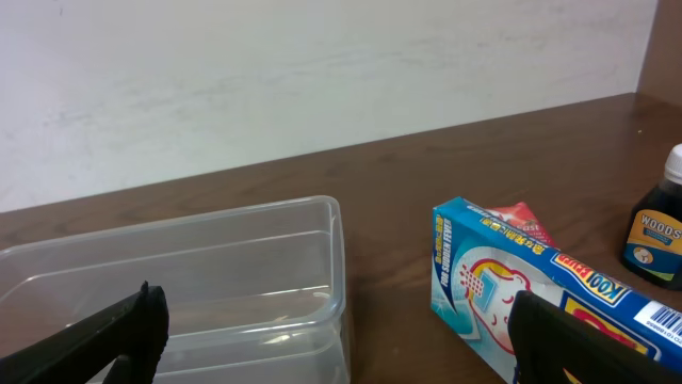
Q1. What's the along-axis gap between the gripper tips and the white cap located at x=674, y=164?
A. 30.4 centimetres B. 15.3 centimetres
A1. B.

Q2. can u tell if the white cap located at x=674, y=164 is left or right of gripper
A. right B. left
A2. A.

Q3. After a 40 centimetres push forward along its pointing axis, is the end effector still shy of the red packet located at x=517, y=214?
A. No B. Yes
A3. A.

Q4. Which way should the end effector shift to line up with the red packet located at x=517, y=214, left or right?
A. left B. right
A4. B.

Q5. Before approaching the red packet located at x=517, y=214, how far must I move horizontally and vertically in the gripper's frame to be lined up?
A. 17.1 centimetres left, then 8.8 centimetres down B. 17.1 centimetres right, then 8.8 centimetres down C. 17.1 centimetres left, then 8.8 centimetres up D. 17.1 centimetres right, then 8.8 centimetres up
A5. B.

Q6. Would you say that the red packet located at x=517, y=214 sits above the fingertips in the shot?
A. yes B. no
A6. A.

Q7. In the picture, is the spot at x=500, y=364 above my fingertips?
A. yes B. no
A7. B.

